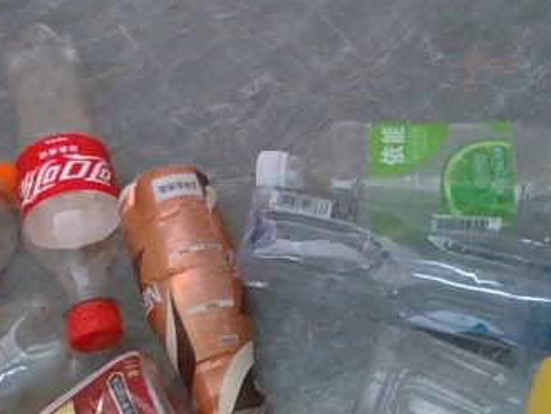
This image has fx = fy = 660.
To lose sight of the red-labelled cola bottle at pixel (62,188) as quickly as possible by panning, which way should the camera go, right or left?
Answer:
Right
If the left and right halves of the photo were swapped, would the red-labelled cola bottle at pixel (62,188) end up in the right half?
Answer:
Yes
